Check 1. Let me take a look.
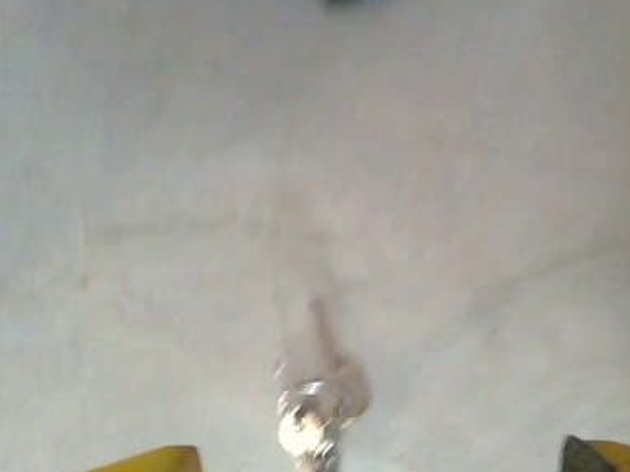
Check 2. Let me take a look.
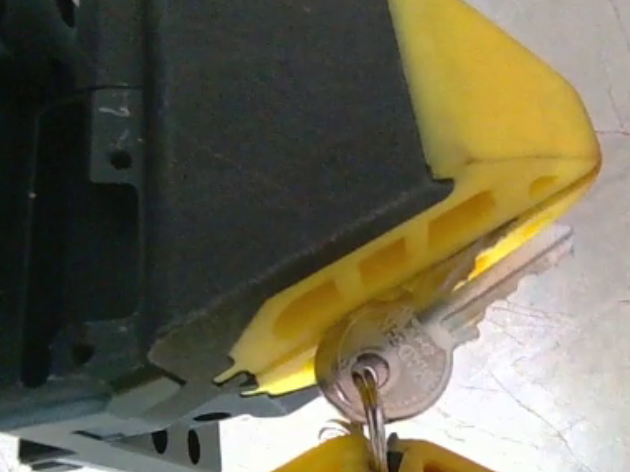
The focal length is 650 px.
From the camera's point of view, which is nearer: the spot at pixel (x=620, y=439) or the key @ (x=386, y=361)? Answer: key @ (x=386, y=361)
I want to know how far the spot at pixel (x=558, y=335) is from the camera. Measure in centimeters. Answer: 19.6
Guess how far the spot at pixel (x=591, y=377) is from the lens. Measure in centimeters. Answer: 19.0
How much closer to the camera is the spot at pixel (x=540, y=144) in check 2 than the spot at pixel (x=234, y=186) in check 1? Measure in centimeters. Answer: 15.0
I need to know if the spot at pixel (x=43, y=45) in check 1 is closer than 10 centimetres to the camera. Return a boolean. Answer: false
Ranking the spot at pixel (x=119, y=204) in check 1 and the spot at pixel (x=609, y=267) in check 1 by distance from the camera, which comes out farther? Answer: spot at pixel (x=119, y=204) in check 1
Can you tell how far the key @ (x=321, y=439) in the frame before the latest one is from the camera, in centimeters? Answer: 21.2
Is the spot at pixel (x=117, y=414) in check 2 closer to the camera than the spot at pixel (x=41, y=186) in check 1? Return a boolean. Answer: true
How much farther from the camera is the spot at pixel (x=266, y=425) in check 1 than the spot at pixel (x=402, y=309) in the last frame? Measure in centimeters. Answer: 12.9
